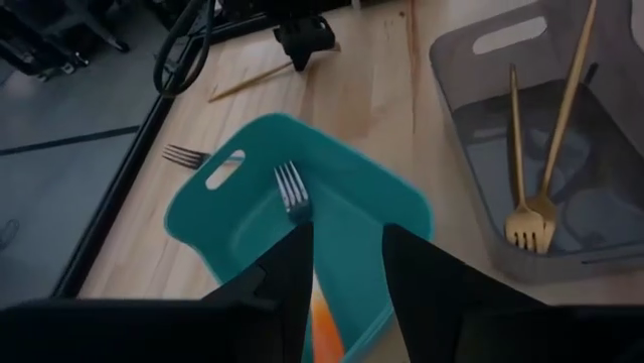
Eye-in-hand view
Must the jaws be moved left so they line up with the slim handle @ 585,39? nope
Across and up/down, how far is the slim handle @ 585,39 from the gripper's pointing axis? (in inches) right by 7.1 inches, then up by 2.9 inches
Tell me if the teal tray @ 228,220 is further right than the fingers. nope
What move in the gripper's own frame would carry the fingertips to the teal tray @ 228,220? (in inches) left by 4.2 inches, then down by 3.5 inches, then forward by 7.8 inches
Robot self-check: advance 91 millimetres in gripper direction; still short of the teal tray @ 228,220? yep
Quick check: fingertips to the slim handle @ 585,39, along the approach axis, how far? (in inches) 6.4 inches
